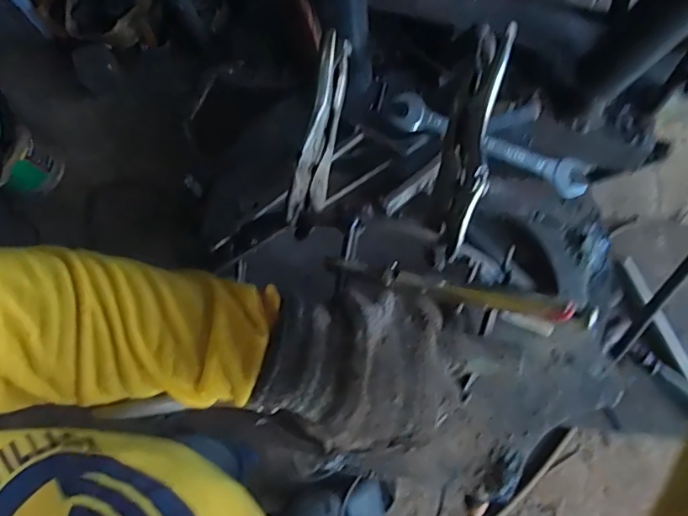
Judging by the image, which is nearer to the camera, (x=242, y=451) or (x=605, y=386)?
(x=605, y=386)

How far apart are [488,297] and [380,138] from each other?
0.286 metres

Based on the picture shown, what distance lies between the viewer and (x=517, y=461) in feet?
1.447

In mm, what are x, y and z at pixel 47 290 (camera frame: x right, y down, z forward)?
(-161, 18, 282)

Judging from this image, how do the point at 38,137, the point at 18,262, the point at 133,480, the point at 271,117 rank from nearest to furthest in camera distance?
the point at 18,262, the point at 133,480, the point at 271,117, the point at 38,137

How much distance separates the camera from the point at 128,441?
0.363 metres

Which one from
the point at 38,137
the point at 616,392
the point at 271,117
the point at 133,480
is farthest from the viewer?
the point at 38,137

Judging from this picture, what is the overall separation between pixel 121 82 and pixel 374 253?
4.765 ft

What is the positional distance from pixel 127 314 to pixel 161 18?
1.472 meters

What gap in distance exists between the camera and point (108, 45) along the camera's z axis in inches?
61.32

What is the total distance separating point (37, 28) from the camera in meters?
1.633

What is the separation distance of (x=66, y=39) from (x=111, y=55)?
0.148 metres

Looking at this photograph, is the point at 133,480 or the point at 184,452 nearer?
the point at 133,480

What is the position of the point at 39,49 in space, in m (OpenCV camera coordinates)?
(-0.926, -0.637, 1.585)

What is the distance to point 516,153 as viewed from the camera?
53.7 centimetres

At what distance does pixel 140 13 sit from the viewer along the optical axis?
1.475m

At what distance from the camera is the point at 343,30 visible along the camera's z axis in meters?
0.464

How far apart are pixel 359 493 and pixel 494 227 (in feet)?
2.872

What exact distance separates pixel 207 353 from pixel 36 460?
10.7cm

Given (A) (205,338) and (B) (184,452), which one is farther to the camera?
(B) (184,452)

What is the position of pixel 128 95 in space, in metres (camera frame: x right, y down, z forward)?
(-0.627, -0.473, 1.512)

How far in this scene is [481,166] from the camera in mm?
397

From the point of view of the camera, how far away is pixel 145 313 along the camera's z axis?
11.68 inches
